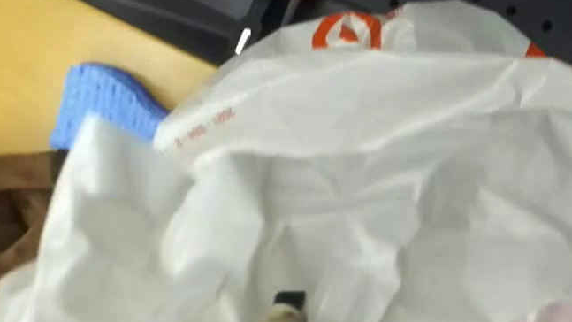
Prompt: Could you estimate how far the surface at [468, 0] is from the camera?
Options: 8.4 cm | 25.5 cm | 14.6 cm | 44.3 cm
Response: 44.3 cm

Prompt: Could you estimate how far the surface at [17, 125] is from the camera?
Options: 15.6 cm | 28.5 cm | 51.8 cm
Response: 51.8 cm

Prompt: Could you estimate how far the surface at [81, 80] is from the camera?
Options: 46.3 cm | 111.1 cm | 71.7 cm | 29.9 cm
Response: 46.3 cm

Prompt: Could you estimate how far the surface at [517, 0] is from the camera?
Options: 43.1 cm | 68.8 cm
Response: 43.1 cm

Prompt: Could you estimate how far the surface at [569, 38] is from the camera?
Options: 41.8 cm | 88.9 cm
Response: 41.8 cm

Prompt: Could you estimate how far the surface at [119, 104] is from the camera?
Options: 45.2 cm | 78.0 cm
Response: 45.2 cm

